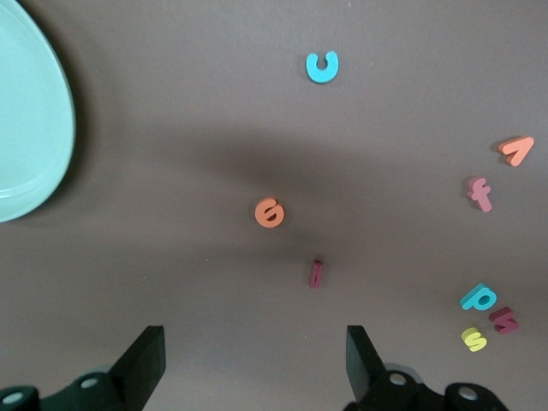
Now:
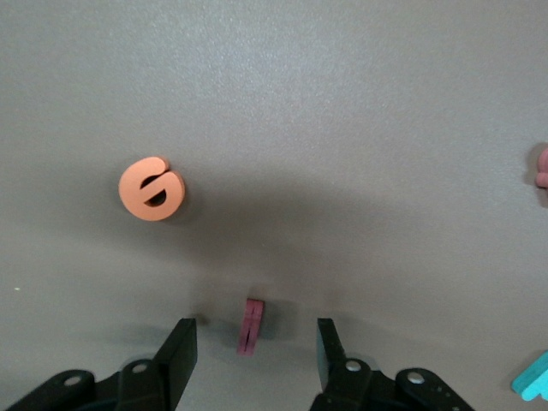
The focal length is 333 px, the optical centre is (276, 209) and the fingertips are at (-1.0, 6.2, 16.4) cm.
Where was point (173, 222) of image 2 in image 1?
[279, 226]
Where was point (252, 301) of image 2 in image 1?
[316, 262]
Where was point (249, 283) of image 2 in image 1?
[315, 252]
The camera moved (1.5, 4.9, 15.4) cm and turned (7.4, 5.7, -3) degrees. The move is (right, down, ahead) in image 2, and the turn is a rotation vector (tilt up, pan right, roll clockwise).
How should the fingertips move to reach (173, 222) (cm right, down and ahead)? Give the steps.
In image 1: (279, 226)
Lens distortion: small
Without the rotation = (279, 226) rotated by (-7.4, -5.7, 3) degrees = (243, 269)
Parallax in x = 243 − 173 = 70 px
Pixels from centre = 243 − 276 = -33 px
Depth = (focal length × move right − pixels from centre × move ahead) ÷ parallax = (333 × 1.5 − (-33) × 15.4) ÷ 70 = (499.5 − (-508.2)) ÷ 70 = 1007.7 ÷ 70 = 14.4 cm
Right of the camera = (x − centre x) × depth ÷ focal length = (173 − 276) × 14.4 ÷ 333 = -4.5 cm
Down from the camera = (y − centre y) × depth ÷ focal length = (222 − 209) × 14.4 ÷ 333 = 0.6 cm
From the fingertips = (right, down, depth) − fingertips = (-4.5, 0.6, 14.4) − (-1.0, 6.2, 16.4) = (-3.5, -5.6, -2.0) cm
Would the fingertips close on that exact spot? no
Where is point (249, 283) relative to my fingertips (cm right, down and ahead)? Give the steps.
In image 1: (315, 252)
Lens distortion: small
Without the rotation = (315, 252) rotated by (-7.4, -5.7, 3) degrees = (279, 297)
Parallax in x = 279 − 249 = 30 px
Pixels from centre = 279 − 276 = 3 px
Depth = (focal length × move right − pixels from centre × move ahead) ÷ parallax = (333 × 1.5 − 3 × 15.4) ÷ 30 = (499.5 − 46.2) ÷ 30 = 453.3 ÷ 30 = 15.1 cm
Right of the camera = (x − centre x) × depth ÷ focal length = (249 − 276) × 15.1 ÷ 333 = -1.2 cm
Down from the camera = (y − centre y) × depth ÷ focal length = (283 − 209) × 15.1 ÷ 333 = 3.4 cm
From the fingertips = (right, down, depth) − fingertips = (-1.2, 3.4, 15.1) − (-1.0, 6.2, 16.4) = (-0.2, -2.8, -1.3) cm
Would the fingertips close on that exact spot? no
